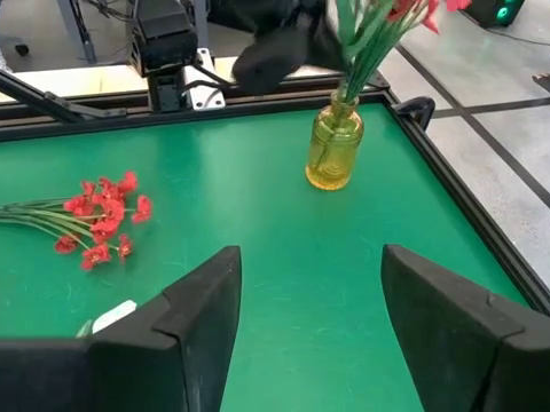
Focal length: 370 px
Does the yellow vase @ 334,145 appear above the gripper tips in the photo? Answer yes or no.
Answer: Yes.
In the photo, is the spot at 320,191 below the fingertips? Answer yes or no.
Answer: No.
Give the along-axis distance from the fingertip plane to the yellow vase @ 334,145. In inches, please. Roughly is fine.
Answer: The yellow vase @ 334,145: 15 in.
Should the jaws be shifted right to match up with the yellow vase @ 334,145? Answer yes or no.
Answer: Yes.
